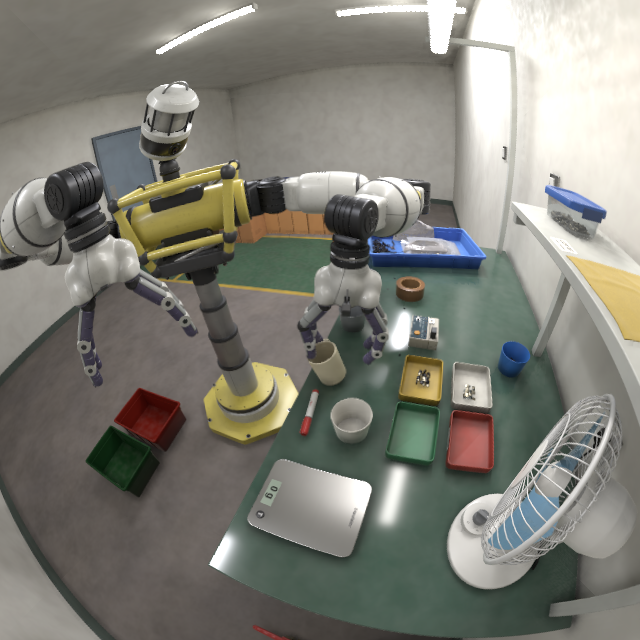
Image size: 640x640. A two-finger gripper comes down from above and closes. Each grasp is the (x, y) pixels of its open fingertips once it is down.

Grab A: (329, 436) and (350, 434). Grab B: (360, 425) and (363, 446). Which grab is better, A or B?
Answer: B

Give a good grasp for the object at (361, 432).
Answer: [[333, 437], [372, 433]]

